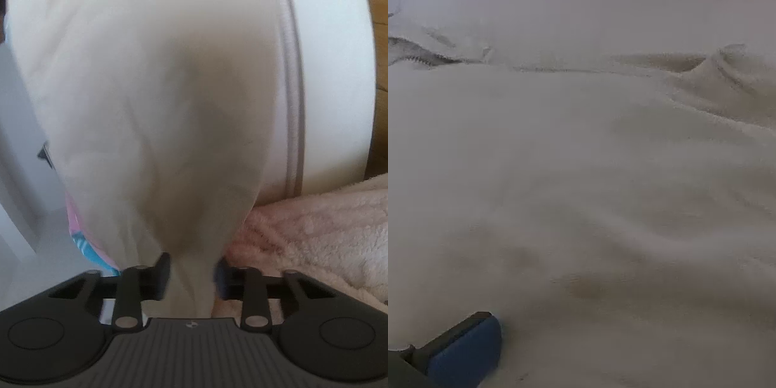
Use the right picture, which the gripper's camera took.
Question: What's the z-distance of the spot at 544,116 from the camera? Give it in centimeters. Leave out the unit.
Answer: 22.3

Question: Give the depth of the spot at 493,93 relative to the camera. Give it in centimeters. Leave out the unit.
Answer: 23.9

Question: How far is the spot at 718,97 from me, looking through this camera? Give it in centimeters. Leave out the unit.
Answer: 22.1

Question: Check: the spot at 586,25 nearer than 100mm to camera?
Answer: no

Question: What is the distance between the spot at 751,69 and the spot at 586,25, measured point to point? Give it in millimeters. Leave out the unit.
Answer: 135

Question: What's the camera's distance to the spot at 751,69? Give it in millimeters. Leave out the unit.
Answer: 223

